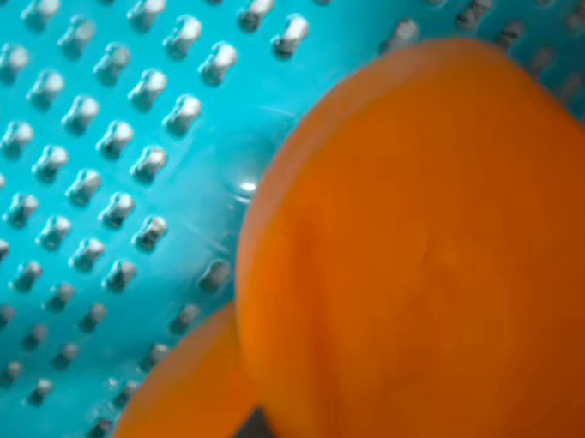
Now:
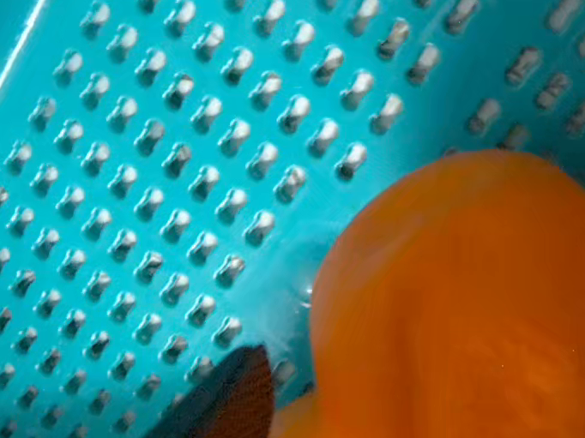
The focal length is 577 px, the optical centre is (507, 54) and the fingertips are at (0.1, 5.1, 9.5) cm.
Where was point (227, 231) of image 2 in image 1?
[144, 121]
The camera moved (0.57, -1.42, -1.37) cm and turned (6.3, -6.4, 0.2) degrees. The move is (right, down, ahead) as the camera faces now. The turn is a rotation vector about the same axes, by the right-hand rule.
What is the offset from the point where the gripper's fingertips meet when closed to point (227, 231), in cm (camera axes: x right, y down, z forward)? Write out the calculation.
In image 1: (144, 121)
Lens distortion: small, but non-square pixels can throw off triangulation
Depth ≈ 15.1 cm
Right of the camera ≈ -7.3 cm
Down from the camera ≈ 4.3 cm
From the fingertips = (right, down, depth) − fingertips = (-7.3, 4.3, 15.1) − (0.1, 5.1, 9.5) = (-7.4, -0.8, 5.6) cm
Would closing now pinch that exact spot? no
